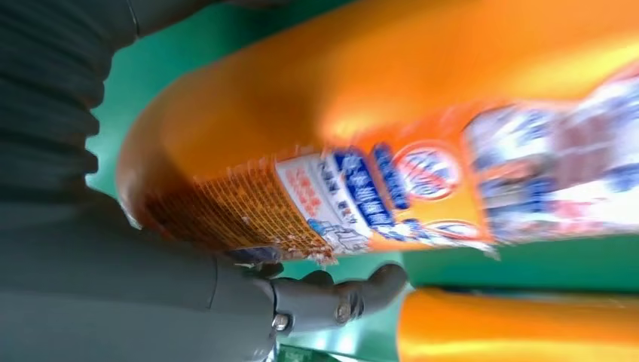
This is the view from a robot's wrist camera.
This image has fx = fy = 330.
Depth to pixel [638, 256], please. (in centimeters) 16.5 centimeters.
